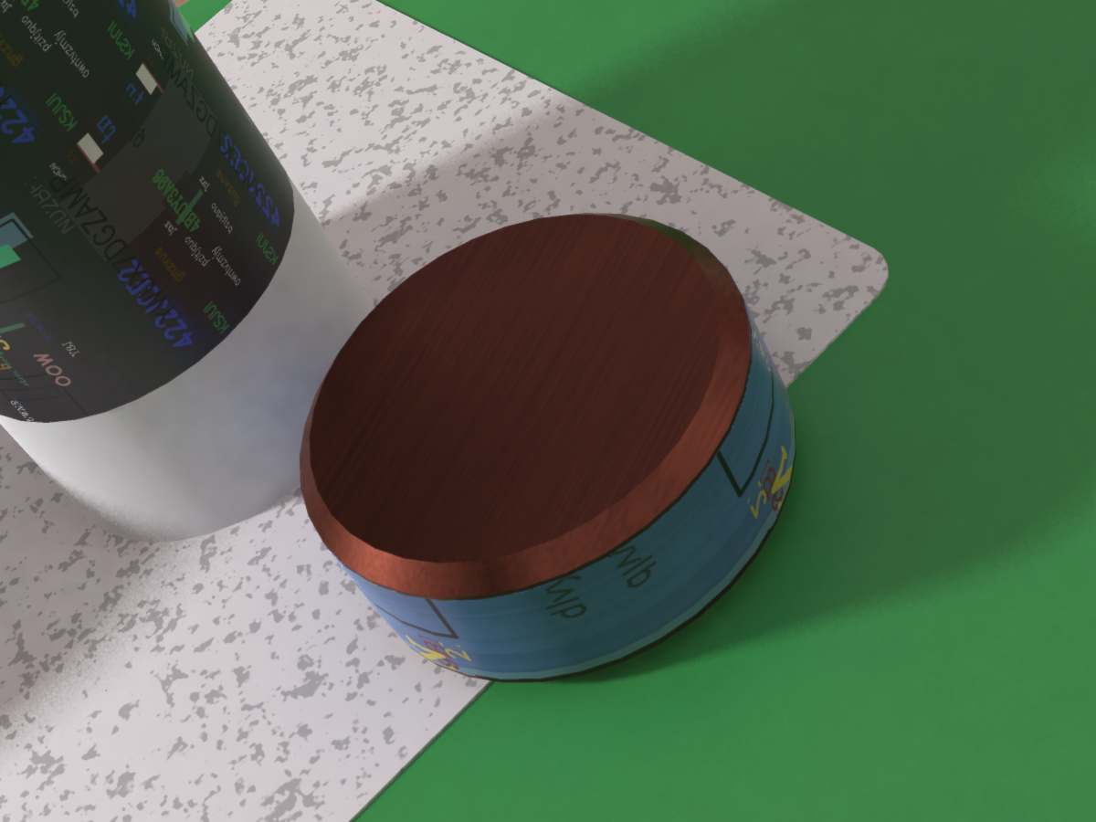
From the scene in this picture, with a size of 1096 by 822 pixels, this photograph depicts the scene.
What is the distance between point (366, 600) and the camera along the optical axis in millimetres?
386

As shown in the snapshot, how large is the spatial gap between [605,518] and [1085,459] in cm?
8.3

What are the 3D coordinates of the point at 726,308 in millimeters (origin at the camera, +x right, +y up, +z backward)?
(30, 17, -350)

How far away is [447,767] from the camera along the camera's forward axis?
356mm

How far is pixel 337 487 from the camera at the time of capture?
357 mm

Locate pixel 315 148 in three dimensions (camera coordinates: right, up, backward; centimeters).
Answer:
(-5.4, 6.1, -48.2)

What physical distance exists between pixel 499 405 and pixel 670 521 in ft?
0.131

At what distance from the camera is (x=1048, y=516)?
1.118 ft

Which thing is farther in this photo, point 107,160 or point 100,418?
point 100,418

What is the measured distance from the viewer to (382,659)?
37.6 centimetres

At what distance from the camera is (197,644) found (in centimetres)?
39.6

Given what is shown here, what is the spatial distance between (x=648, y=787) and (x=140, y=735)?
105 millimetres

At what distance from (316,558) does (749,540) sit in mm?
93

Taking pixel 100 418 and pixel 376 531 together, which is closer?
pixel 376 531

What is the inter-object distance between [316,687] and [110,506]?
0.064m

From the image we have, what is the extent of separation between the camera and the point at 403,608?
0.348m

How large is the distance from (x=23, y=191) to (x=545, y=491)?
0.335 ft

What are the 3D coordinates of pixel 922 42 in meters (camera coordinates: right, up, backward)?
(0.077, 0.076, -0.425)

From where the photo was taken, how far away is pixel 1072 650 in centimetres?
32.3

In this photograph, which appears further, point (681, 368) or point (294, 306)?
point (294, 306)

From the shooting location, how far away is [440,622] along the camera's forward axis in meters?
0.345
